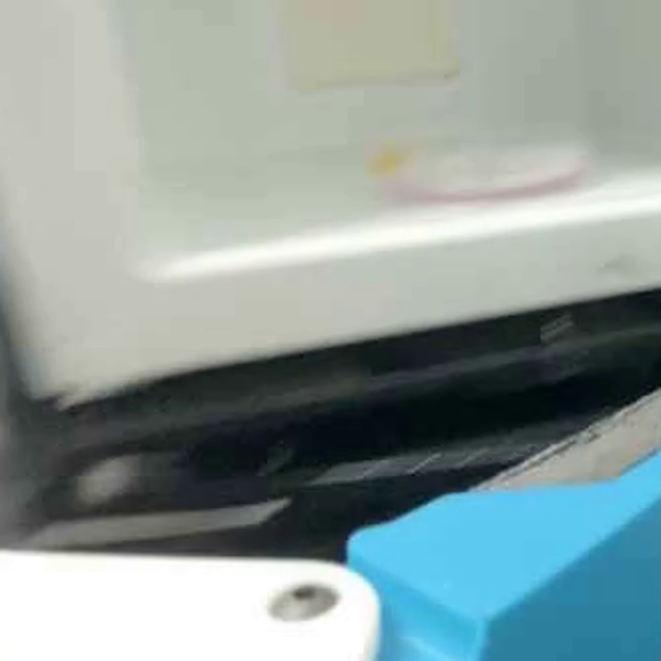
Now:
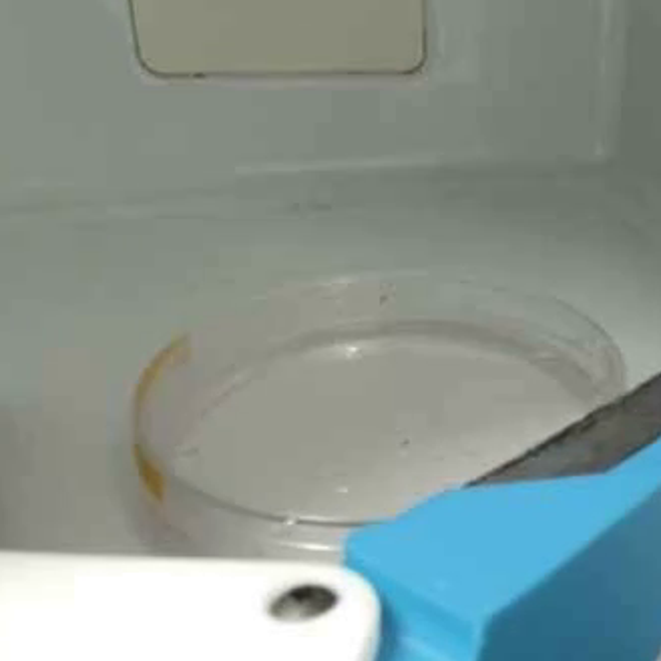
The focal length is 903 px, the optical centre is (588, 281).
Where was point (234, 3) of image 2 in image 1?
[346, 38]
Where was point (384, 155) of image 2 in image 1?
[439, 129]
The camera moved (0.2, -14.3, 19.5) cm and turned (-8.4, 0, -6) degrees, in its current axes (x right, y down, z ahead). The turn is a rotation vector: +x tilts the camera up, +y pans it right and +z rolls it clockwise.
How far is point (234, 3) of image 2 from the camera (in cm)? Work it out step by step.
Match in image 1: (346, 38)
Lens distortion: small
With the camera's turn undone = (346, 38) rotated by (8.4, 0, 6) degrees = (368, -137)
Disparity in y = -137 - 3 = -140 px
Pixels from centre = -137 - 281 = -418 px
Depth = (focal length · move down - pixels from centre · move ahead) / disparity = (903 · (-14.3) - (-418) · 19.5) / (-140) = (-12912.9 - (-8151)) / (-140) = -4761.9 / (-140) = 34.0 cm
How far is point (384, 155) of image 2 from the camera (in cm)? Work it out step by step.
Match in image 1: (439, 129)
Lens distortion: small
With the camera's turn undone = (439, 129) rotated by (8.4, 0, 6) degrees = (458, -27)
Disparity in y = -27 - 155 = -182 px
Pixels from centre = -27 - 281 = -308 px
Depth = (focal length · move down - pixels from centre · move ahead) / disparity = (903 · (-14.3) - (-308) · 19.5) / (-182) = (-12912.9 - (-6006)) / (-182) = -6906.9 / (-182) = 37.9 cm
